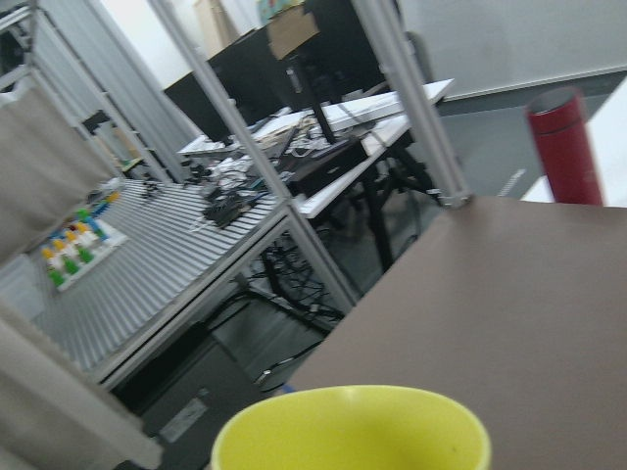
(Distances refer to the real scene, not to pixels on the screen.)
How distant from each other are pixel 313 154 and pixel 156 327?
670 mm

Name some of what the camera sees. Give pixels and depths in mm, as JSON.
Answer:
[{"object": "red bottle", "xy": [563, 147], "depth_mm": 607}]

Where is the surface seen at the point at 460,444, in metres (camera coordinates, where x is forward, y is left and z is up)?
(0.167, -0.037, -0.073)

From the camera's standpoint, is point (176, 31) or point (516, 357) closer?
point (516, 357)

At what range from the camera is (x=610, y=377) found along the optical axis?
428 millimetres

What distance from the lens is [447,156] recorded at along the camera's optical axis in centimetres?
75.5

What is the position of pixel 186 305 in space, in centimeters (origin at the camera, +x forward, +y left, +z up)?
(114.4, 40.3, -16.7)

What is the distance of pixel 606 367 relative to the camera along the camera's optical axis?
1.431 feet

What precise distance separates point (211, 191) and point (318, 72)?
544mm

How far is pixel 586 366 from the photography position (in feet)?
1.466

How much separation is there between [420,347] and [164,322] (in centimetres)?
75.0

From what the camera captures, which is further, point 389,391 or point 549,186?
point 549,186

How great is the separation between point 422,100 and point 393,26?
0.114 m

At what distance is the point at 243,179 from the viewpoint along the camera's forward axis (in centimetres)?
152.1

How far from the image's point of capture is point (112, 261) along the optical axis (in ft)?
5.253

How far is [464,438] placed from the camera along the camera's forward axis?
0.166m

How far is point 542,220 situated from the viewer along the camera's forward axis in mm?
648

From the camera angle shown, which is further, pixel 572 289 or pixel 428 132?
pixel 428 132
